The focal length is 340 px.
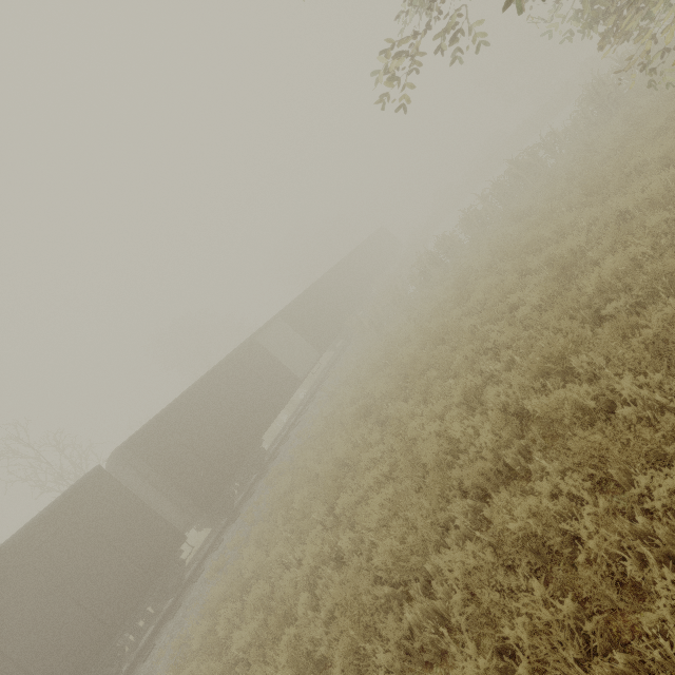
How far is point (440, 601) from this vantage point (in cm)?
391

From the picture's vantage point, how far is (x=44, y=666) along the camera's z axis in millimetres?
7871

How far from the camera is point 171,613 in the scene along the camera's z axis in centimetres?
1025

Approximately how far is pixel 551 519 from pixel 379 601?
2.46 meters

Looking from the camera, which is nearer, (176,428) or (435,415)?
(435,415)

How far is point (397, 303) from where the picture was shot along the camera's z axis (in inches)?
770

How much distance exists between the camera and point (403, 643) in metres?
3.79

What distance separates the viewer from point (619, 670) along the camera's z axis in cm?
238

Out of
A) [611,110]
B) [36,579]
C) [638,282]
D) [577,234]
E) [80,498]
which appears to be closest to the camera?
[638,282]

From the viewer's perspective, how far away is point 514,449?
4723 millimetres

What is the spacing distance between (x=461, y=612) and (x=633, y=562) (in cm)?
177

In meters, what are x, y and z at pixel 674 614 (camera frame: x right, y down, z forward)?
(2.41, 1.98, 2.41)

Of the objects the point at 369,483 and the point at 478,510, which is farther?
the point at 369,483

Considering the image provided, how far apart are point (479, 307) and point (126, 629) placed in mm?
13495

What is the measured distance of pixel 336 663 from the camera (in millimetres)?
4176

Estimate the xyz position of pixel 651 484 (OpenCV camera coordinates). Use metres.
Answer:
(2.84, 1.33, 3.05)

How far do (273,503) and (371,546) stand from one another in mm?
6629

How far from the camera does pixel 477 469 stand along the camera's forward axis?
4543 mm

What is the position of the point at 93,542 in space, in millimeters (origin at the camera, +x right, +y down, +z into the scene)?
(-6935, 5826, 9586)

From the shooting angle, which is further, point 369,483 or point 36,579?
point 36,579

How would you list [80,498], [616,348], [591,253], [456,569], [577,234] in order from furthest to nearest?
[80,498] > [577,234] > [591,253] > [616,348] > [456,569]

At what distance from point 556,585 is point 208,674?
6.87 metres

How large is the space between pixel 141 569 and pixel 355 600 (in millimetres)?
8463
